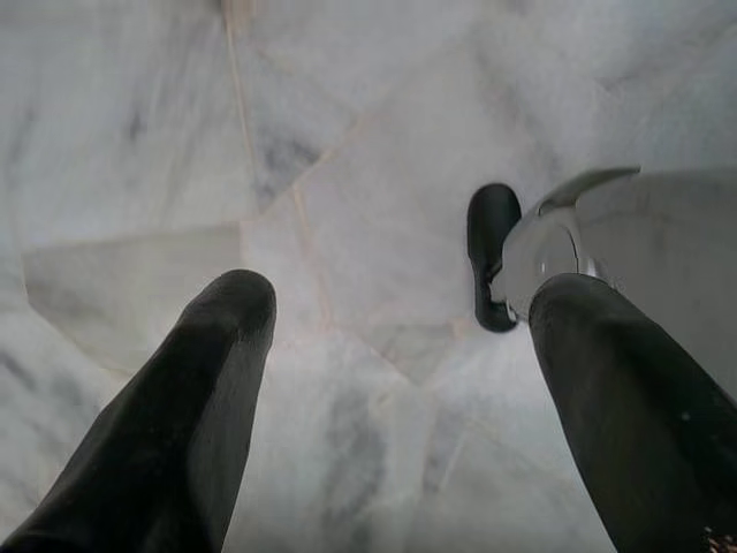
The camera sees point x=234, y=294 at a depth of 8.9 centimetres.
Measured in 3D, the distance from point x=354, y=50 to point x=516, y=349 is 45.2 centimetres.
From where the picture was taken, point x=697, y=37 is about 57.0 centimetres away.
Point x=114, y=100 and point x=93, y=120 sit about 4.1 centimetres from each other.
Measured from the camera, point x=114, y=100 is 64.0 centimetres away.
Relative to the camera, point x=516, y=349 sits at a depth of 62.8 centimetres.
